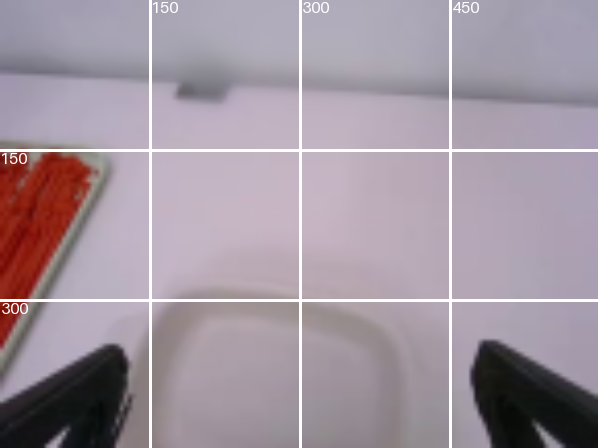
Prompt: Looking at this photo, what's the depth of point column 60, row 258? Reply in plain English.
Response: Looking through the camera, point column 60, row 258 is about 0.332 metres away.

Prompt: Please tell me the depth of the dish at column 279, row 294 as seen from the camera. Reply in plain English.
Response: Relative to the camera, the dish at column 279, row 294 sits at a depth of 0.272 metres.

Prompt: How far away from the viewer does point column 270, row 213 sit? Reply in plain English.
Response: Relative to the camera, point column 270, row 213 sits at a depth of 0.351 metres.

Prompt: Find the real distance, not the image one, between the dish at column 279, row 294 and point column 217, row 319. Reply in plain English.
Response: The actual distance between the dish at column 279, row 294 and point column 217, row 319 is close to 0.061 metres.

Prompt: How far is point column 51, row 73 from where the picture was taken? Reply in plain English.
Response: The distance from the camera to point column 51, row 73 comes out to 0.510 metres.

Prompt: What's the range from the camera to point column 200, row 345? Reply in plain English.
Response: The camera depth at point column 200, row 345 is 0.287 metres.

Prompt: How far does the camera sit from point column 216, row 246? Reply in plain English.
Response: The estimated depth of point column 216, row 246 from the camera is 0.335 metres.

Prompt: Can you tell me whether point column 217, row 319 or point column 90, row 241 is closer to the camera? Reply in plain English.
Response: Comparing point column 217, row 319 and point column 90, row 241, the smaller distance from the camera belongs to point column 217, row 319.

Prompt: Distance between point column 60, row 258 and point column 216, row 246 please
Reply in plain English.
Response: Measured in 3D, the distance from point column 60, row 258 to point column 216, row 246 is 0.143 metres.

